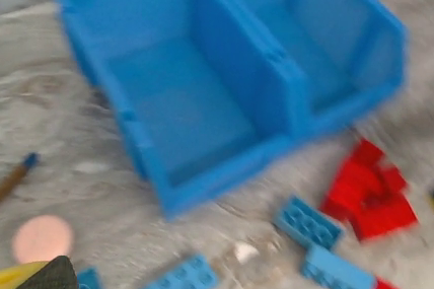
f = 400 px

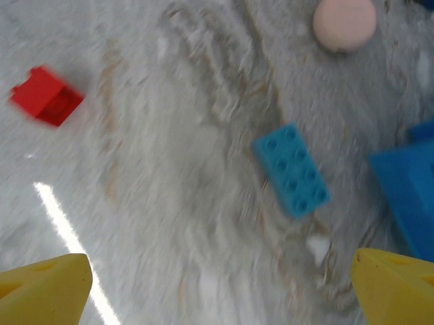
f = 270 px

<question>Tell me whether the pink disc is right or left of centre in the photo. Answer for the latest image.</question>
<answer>right</answer>
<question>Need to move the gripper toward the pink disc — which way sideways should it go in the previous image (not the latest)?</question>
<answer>left</answer>
